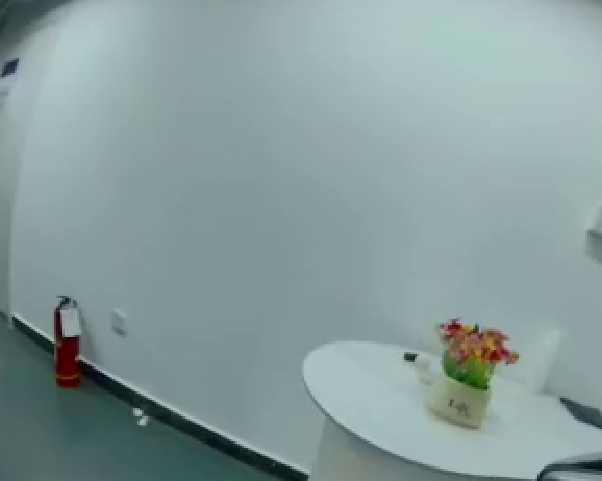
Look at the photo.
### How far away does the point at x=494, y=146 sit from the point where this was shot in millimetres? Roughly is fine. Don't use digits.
Eight hundred ninety-eight millimetres

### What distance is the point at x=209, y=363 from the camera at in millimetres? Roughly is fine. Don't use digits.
One thousand two hundred twenty-five millimetres

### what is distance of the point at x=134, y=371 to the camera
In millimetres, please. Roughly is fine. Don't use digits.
One thousand four hundred five millimetres

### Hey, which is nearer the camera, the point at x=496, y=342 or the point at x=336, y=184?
The point at x=496, y=342

